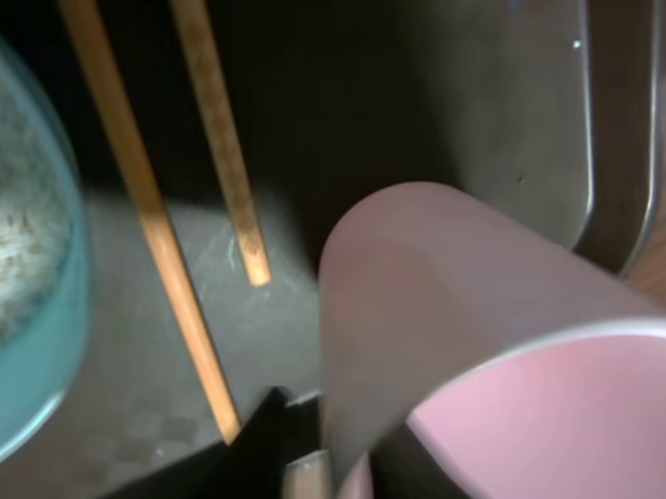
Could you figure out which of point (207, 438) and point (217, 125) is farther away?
point (207, 438)

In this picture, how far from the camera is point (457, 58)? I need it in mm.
131

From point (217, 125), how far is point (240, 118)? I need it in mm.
7

